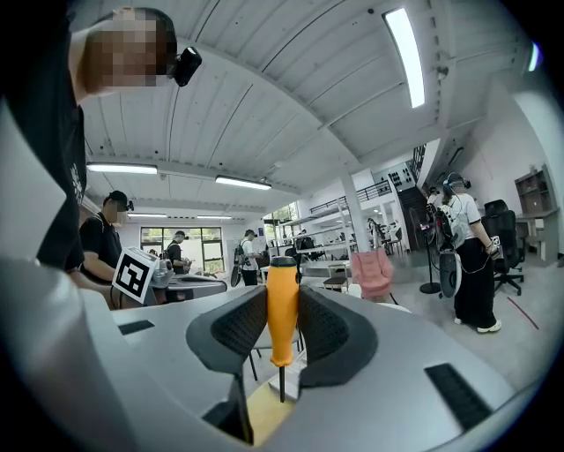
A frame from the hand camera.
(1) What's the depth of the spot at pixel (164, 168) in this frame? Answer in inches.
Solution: Around 72.5 inches
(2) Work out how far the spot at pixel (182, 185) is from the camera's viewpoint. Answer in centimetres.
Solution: Around 277.4 centimetres
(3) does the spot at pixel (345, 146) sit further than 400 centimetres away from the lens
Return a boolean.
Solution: False
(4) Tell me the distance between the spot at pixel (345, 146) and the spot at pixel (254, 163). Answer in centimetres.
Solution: Around 174.9 centimetres
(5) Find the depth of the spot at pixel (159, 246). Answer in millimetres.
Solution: Around 4268 millimetres
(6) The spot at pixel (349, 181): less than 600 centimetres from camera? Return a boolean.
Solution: True
